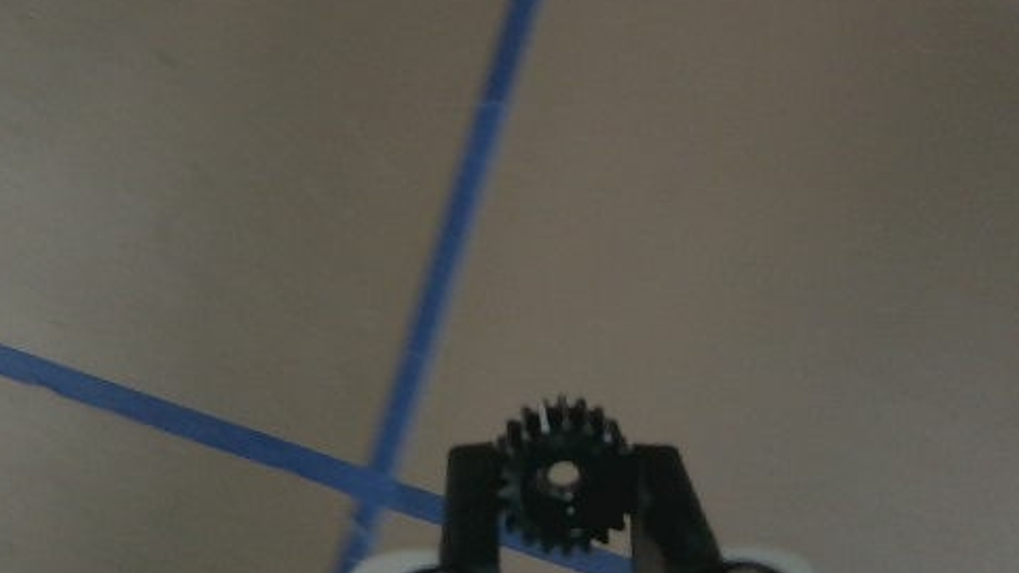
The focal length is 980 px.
- camera to the small black bearing gear distance pls
No need to be exact.
- 15 cm
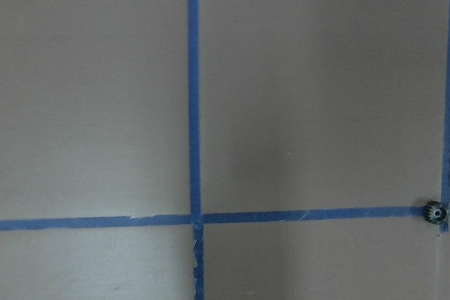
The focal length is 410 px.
- camera to the small black bearing gear distance pls
No need to be exact.
- 39 cm
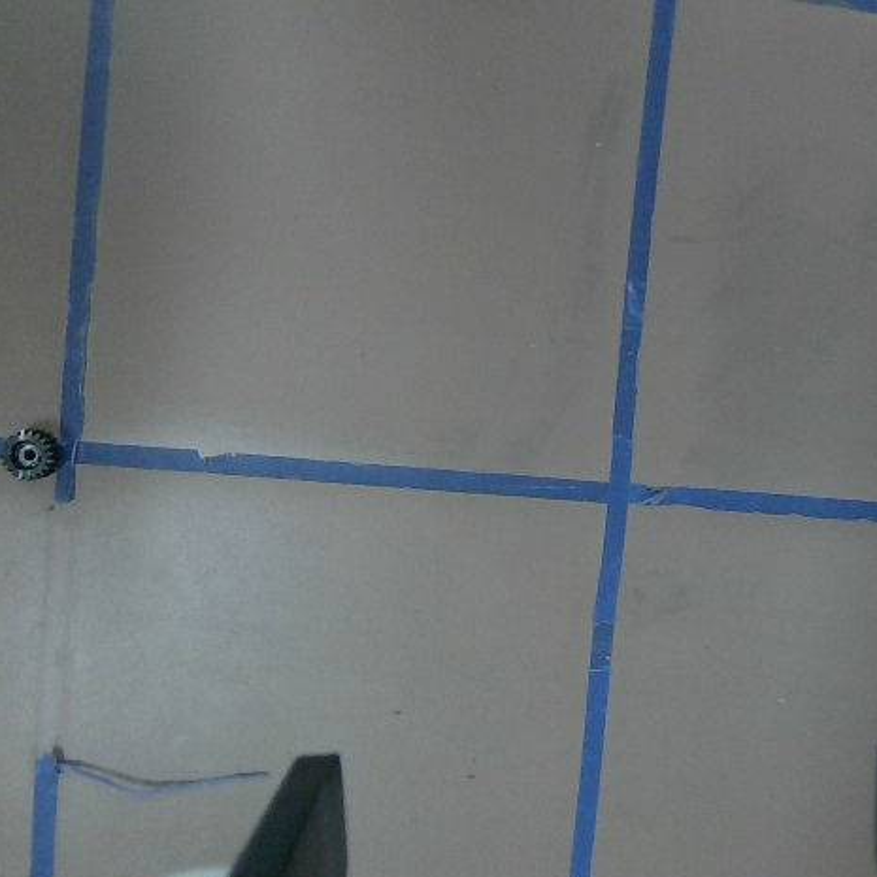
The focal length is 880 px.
- camera to the small black bearing gear distance pls
No need to be exact.
- 38 cm
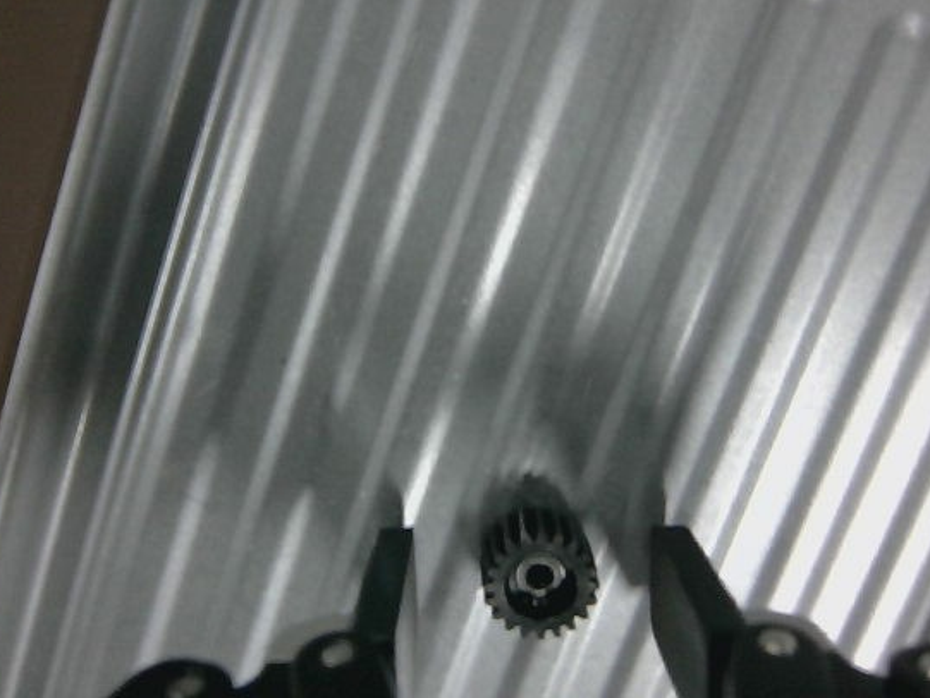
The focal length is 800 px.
- camera to the ribbed metal tray distance pls
No need to be exact.
- 15 cm
